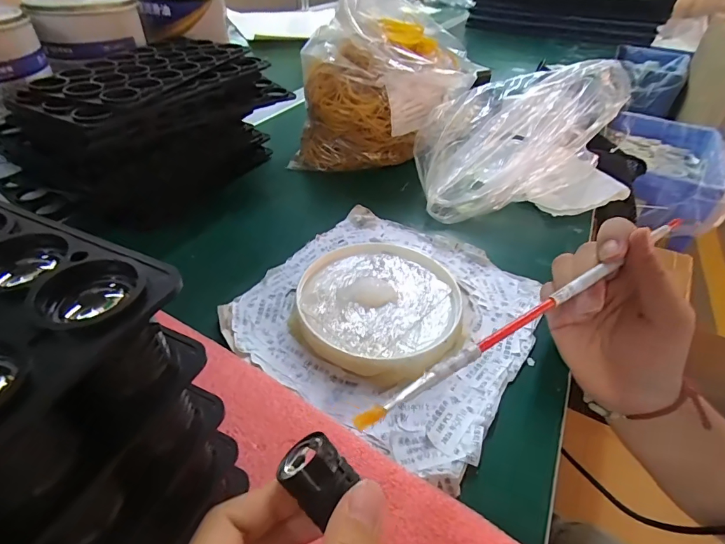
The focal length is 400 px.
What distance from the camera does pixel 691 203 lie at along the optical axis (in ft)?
3.687

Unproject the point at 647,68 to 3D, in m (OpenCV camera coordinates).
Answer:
(1.461, -1.043, 2.073)

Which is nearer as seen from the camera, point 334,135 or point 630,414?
point 630,414

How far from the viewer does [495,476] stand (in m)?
0.221

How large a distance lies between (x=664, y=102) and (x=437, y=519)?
8.481ft

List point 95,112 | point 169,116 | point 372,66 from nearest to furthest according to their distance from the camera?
point 95,112, point 169,116, point 372,66

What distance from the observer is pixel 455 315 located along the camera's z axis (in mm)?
284

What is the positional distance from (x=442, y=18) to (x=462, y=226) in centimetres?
143.8

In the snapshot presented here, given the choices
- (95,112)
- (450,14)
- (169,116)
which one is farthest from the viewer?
(450,14)

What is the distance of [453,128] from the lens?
0.441 metres

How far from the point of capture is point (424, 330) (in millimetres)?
279

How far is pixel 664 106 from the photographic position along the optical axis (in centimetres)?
204.6

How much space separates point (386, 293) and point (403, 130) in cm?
22.2

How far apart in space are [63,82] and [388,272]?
0.296 meters

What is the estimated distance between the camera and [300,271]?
1.110 feet

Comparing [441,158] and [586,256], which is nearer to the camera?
[586,256]

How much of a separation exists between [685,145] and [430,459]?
1790mm

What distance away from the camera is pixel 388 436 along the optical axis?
232mm

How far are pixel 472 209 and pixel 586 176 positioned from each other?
13.3cm

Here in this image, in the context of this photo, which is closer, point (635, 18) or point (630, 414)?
point (630, 414)

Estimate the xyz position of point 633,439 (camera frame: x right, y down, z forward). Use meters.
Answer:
(0.195, 0.121, 0.290)

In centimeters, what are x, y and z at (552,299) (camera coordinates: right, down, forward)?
(9.6, 1.4, 20.5)

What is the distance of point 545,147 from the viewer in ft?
1.358
